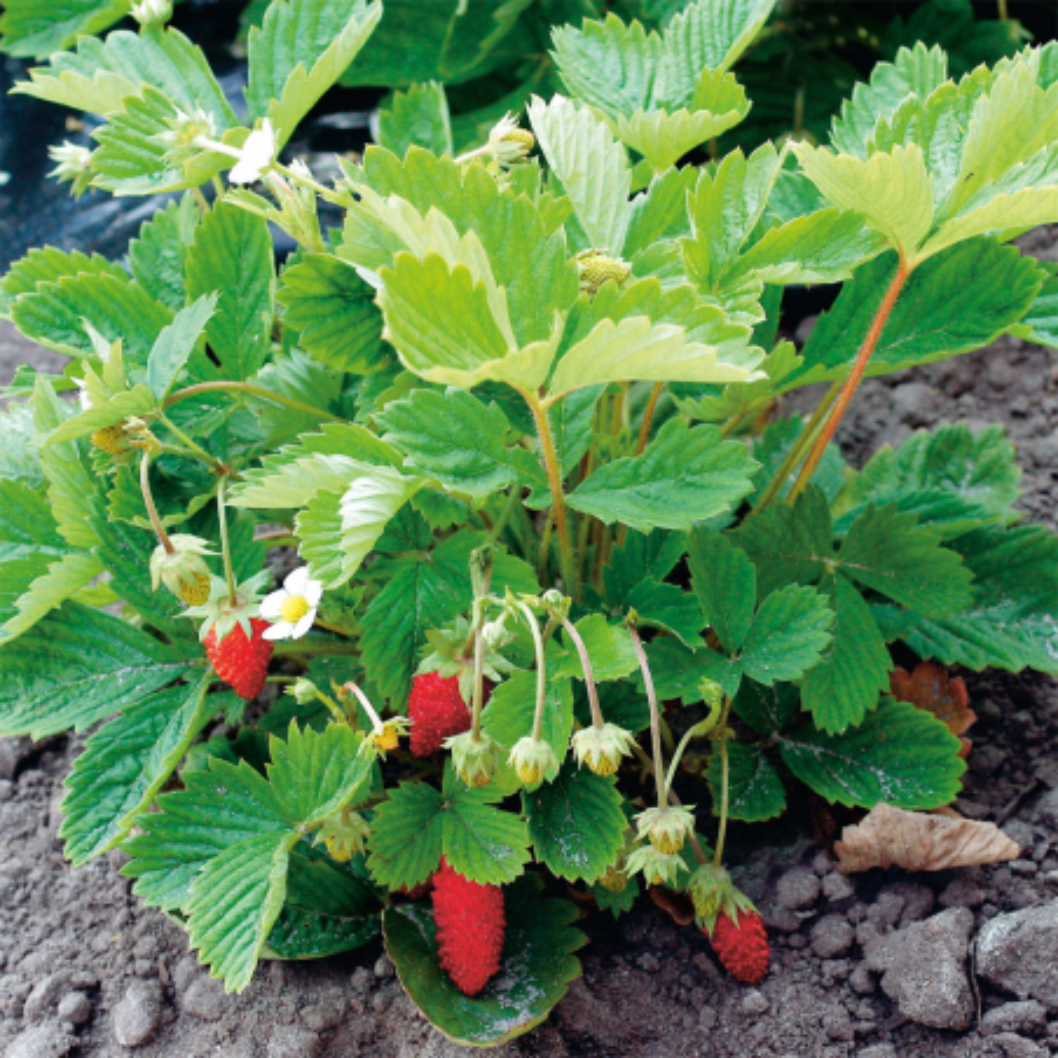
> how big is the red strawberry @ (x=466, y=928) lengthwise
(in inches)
0.9 in
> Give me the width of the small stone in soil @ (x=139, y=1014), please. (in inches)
0.3 in
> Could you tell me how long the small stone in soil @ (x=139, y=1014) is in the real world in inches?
0.5 in
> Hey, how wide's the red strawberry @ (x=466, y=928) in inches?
0.4 in
